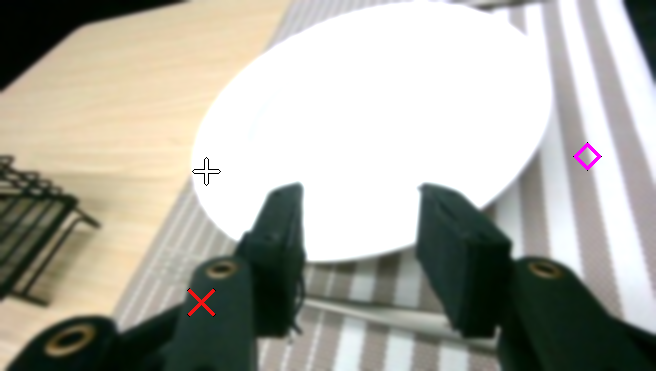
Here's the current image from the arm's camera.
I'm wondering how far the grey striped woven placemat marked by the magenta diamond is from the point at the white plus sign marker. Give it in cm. 21.6 cm
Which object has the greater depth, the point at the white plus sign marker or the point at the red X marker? the point at the white plus sign marker
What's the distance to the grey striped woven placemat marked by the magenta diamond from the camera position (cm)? 18.4 cm
